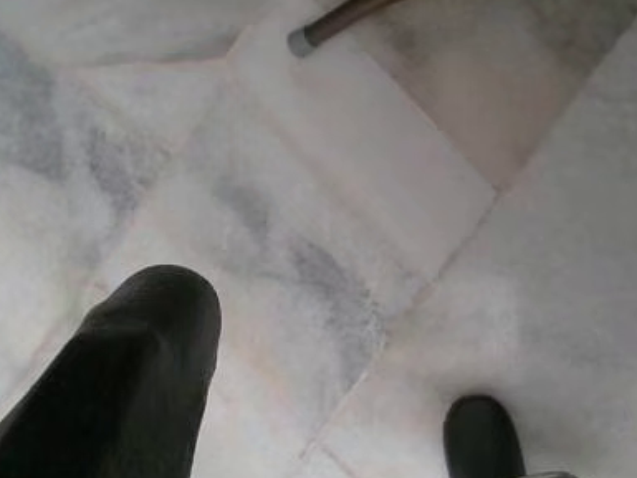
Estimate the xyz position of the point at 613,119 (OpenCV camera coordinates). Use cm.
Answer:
(27.3, -11.1, 60.5)

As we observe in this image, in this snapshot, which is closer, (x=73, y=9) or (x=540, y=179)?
(x=540, y=179)

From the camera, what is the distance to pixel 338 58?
0.65 metres

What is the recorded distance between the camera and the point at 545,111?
614mm

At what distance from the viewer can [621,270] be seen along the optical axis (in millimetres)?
592

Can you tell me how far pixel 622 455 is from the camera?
1.899ft

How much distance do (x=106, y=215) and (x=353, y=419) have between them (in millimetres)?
305

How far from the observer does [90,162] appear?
2.228ft

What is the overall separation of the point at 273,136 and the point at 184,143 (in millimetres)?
87

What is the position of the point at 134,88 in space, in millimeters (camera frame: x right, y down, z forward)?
(-175, -145, 678)

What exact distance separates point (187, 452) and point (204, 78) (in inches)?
24.10

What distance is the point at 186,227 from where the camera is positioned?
659 millimetres

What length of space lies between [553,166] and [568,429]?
0.24 metres

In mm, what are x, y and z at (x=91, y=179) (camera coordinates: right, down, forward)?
(-216, -57, 678)

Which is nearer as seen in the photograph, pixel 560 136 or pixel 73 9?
pixel 560 136

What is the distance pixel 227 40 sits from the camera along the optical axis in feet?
2.19

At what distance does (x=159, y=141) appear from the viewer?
0.67m

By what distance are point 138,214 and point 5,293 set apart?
0.15 metres

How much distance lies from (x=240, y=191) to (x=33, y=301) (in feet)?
0.74

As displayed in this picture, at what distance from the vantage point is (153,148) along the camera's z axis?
67.0 centimetres
